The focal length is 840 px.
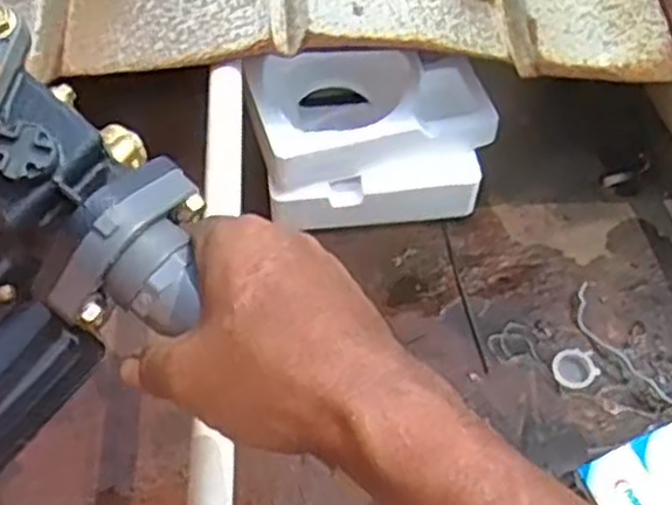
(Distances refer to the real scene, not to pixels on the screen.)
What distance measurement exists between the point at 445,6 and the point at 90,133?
0.44 meters

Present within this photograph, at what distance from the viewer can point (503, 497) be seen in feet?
0.88

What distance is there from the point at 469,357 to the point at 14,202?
477 mm

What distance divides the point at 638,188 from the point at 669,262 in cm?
8.6

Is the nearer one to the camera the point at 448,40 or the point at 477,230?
the point at 448,40

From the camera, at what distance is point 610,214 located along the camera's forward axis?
839 millimetres

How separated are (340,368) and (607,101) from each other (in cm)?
68.6

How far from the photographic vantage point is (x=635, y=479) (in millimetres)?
643

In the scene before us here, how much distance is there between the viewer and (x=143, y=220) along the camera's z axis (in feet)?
1.21

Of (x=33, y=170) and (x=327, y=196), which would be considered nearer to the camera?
(x=33, y=170)

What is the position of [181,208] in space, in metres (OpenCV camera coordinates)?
(-0.070, -0.020, 0.383)

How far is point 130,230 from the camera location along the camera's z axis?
1.187 ft

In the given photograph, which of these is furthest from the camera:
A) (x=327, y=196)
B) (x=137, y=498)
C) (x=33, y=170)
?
(x=327, y=196)

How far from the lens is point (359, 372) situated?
29.3cm

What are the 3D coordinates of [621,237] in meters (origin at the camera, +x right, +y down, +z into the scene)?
(0.278, -0.014, 0.817)

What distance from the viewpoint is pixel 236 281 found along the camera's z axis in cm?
32.2

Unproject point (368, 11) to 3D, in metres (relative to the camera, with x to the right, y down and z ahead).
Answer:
(0.027, -0.201, 0.694)

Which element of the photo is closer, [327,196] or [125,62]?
[125,62]

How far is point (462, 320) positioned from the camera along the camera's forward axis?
77.1 centimetres

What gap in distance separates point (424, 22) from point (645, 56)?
20.0 centimetres

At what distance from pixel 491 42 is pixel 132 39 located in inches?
11.83

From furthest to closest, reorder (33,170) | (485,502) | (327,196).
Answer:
(327,196) → (33,170) → (485,502)

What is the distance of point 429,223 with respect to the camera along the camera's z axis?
82.9cm
